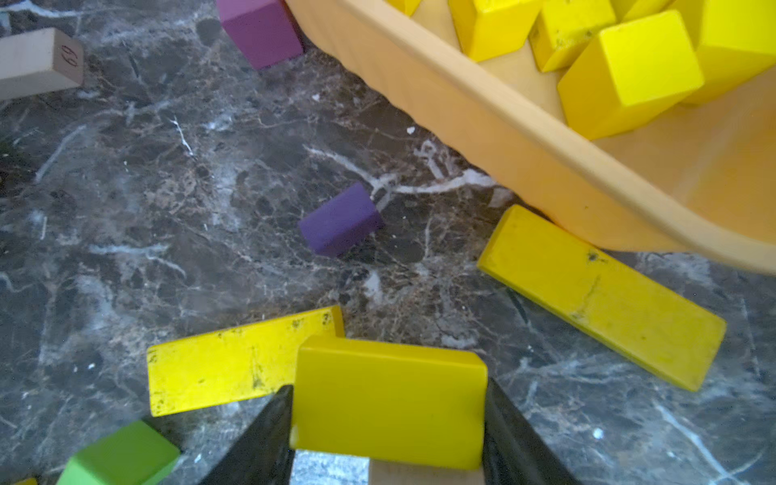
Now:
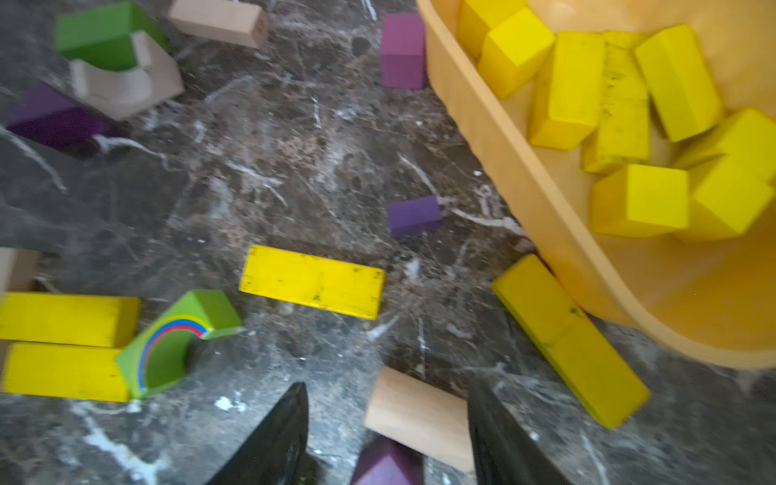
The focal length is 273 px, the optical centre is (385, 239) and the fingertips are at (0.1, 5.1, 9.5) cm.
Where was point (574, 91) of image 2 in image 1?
out of view
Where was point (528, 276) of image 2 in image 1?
[520, 235]
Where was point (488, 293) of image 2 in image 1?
[477, 276]
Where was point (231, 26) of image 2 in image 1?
[24, 69]
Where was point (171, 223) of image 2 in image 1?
[44, 359]
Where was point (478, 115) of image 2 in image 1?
[384, 53]
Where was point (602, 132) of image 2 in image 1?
[548, 10]
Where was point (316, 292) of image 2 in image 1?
[254, 375]
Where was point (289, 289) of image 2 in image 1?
[218, 387]
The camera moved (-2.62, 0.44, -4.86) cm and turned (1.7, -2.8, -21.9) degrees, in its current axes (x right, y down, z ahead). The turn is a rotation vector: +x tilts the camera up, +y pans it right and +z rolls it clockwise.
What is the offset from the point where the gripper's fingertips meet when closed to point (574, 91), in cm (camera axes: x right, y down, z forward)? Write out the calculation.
Same point in image 1: out of view, so can't triangulate
Depth by eye ≈ 15.9 cm
Right of the camera ≈ 11.1 cm
Down from the camera ≈ -8.1 cm
Offset = (right, down, depth) - fingertips = (11.1, -8.1, 15.9) - (0.1, 5.1, 9.5) = (11.0, -13.2, 6.4) cm
Between the fingers? no
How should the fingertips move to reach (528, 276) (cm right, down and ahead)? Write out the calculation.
Same point in image 1: (520, 235)
Lens distortion: small, but non-square pixels can throw off triangulation
Depth by eye ≈ 16.2 cm
Right of the camera ≈ 8.5 cm
Down from the camera ≈ 2.0 cm
Offset = (right, down, depth) - fingertips = (8.5, 2.0, 16.2) - (0.1, 5.1, 9.5) = (8.4, -3.1, 6.7) cm
Between the fingers? no
